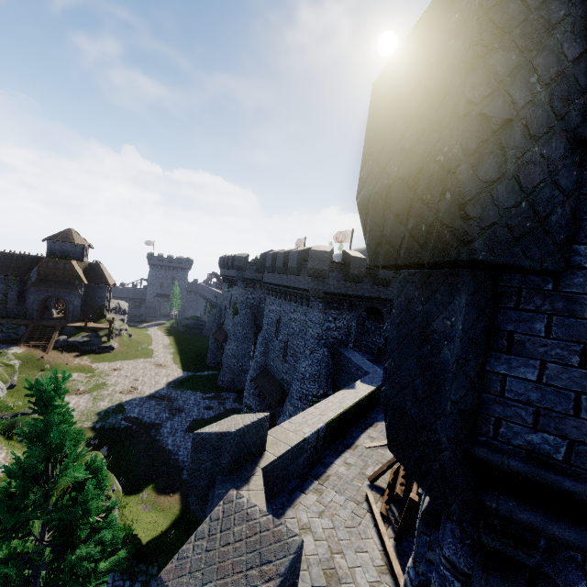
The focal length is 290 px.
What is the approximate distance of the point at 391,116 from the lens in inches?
94.2

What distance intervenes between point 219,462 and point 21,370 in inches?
1540

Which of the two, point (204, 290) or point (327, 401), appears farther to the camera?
point (204, 290)

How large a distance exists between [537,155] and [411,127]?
2.55 feet

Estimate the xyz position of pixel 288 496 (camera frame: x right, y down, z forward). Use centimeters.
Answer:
(-13, 510, 737)

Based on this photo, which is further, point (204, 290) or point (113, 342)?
point (204, 290)

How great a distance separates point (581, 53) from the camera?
5.73 ft

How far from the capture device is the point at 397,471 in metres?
8.19

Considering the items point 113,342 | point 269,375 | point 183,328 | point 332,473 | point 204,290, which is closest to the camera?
point 332,473

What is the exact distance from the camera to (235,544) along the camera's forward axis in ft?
12.8

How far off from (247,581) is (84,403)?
32683 mm

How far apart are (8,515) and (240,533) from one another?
7.08 metres

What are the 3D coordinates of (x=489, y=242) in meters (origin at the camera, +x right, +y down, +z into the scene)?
(1.14, -0.30, 1.71)

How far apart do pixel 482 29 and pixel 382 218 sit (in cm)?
126

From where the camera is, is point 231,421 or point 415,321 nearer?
point 415,321

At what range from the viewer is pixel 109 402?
29344 mm

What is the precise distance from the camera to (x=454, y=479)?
2.07m

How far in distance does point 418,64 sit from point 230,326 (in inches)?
1562

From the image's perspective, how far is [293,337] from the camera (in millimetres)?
22766

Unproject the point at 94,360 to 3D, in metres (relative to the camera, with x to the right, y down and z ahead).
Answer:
(-27.10, 9.16, 39.88)

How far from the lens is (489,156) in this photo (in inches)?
66.0

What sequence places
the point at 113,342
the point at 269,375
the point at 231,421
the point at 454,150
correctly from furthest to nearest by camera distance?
the point at 113,342
the point at 269,375
the point at 231,421
the point at 454,150

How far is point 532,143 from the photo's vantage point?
1725mm
